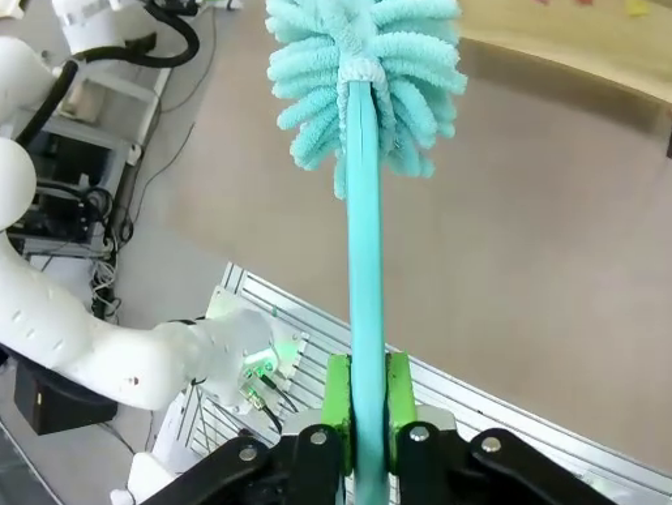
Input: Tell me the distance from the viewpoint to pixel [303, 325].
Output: Around 94.0 centimetres.
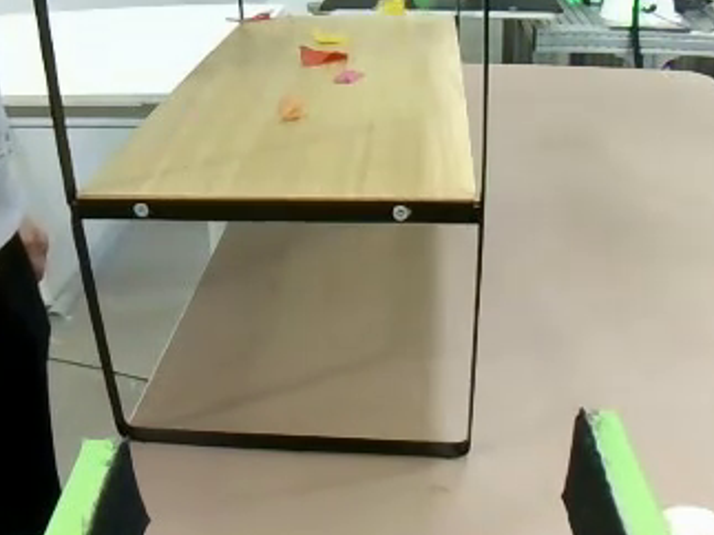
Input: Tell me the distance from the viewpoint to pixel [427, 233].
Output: Around 67.6 centimetres.
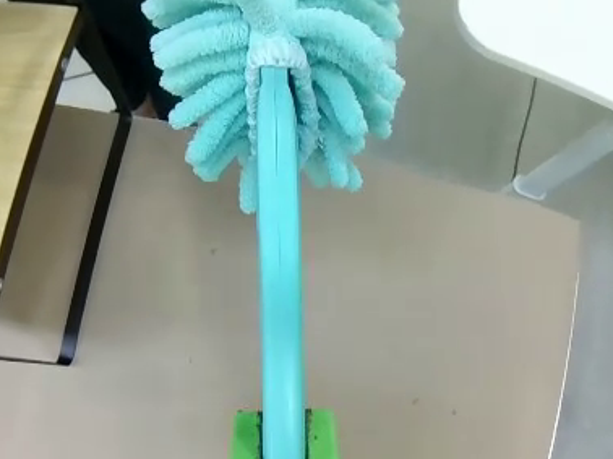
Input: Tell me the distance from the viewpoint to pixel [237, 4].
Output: Around 13.8 centimetres.
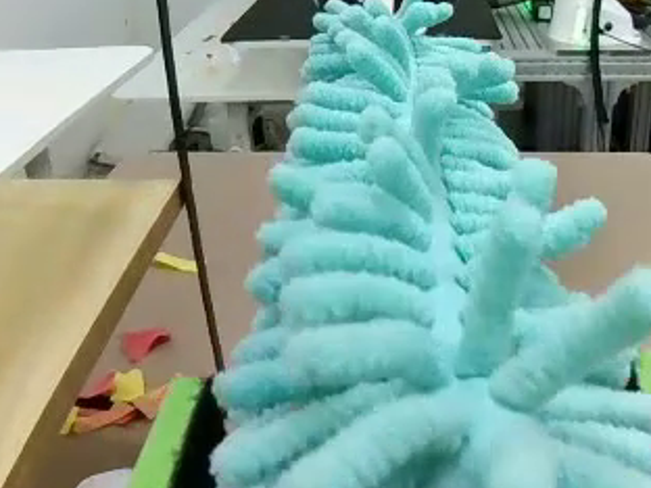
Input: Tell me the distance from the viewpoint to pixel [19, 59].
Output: Around 121.3 centimetres.
